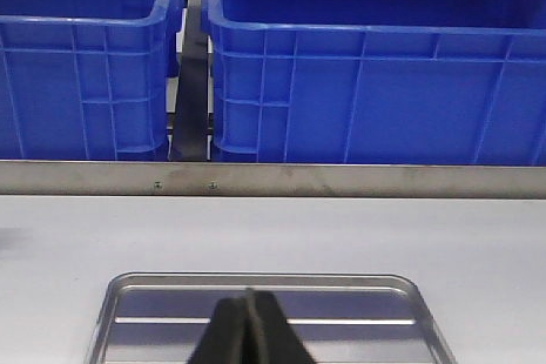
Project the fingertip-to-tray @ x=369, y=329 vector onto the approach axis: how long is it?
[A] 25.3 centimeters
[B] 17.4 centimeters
A
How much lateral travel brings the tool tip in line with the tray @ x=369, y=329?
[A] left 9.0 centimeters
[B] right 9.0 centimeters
B
